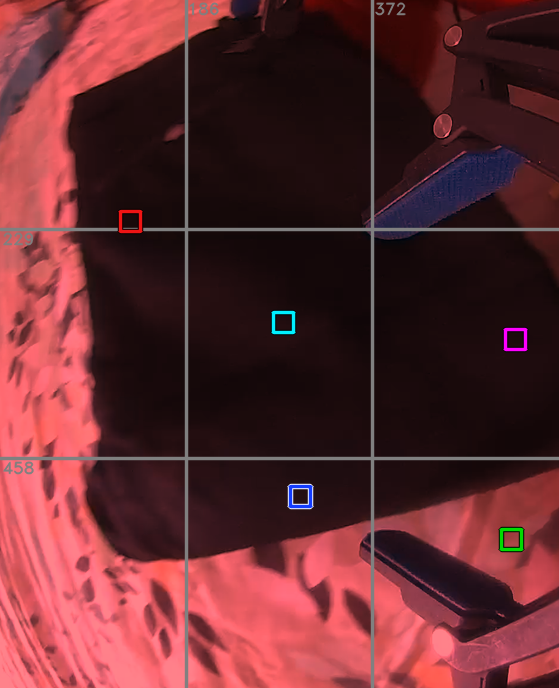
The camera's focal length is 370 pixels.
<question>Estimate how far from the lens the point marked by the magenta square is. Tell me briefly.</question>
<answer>It's about 4.2in away.</answer>
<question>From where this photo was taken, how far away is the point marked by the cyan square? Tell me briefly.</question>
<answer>Looks like 5.3in.</answer>
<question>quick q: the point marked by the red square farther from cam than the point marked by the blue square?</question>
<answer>yes</answer>
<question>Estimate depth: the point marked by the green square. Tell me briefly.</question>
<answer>Close to 4.5in.</answer>
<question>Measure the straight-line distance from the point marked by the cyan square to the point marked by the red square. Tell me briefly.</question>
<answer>Roughly 3.5in.</answer>
